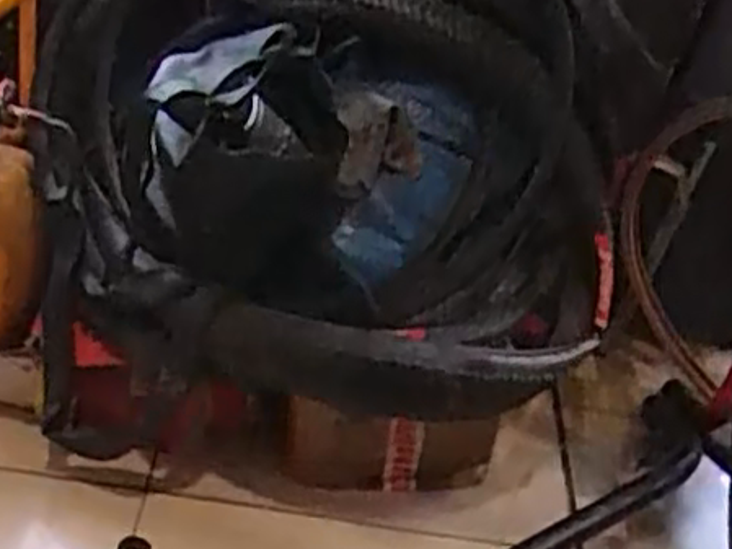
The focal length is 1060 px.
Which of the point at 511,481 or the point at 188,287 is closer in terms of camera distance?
the point at 188,287

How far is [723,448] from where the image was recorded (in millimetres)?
1416

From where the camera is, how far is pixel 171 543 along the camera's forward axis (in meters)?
1.354

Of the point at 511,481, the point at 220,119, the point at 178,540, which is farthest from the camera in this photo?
the point at 511,481

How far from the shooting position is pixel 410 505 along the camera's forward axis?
1465mm

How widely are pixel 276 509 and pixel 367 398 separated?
0.242m

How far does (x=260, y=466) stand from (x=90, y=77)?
55.9 cm

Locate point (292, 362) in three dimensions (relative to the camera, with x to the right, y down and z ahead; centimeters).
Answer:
(-8.8, 10.6, 127.4)

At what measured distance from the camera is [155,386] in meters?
1.343

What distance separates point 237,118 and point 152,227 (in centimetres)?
18.2

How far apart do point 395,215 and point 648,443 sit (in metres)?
0.522

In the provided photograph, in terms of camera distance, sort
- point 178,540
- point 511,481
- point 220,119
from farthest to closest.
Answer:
point 511,481 > point 178,540 > point 220,119

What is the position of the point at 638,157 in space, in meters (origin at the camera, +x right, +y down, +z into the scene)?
(0.394, -0.170, 1.549)

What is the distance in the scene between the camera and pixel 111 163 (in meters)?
1.369

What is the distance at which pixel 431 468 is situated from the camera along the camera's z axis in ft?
4.792

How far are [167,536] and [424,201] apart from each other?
21.44 inches

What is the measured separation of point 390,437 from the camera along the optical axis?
1.346m

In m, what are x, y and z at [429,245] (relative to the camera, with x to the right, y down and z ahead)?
(0.082, -0.038, 1.381)

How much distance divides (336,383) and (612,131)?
1.859 ft

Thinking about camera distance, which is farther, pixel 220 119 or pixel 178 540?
pixel 178 540

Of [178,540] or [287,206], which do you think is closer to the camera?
[287,206]

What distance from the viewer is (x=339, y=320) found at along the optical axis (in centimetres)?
126.7

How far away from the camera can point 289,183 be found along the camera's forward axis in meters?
1.214
